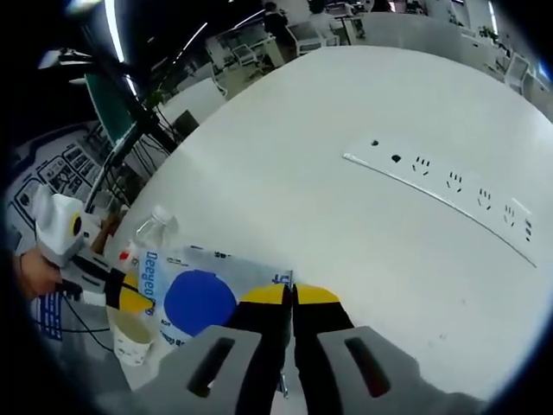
Who's farther from the camera here, the spot at pixel x=226, y=74 or the spot at pixel x=246, y=217?
=> the spot at pixel x=226, y=74
Which is more close to camera, the spot at pixel x=275, y=77 or the spot at pixel x=412, y=264?
=> the spot at pixel x=412, y=264
Compare the depth of the spot at pixel x=211, y=310 and the spot at pixel x=374, y=324. Which is farther?
=> the spot at pixel x=211, y=310
how far the spot at pixel x=374, y=324 from the spot at pixel x=211, y=310
=> 5.6 inches
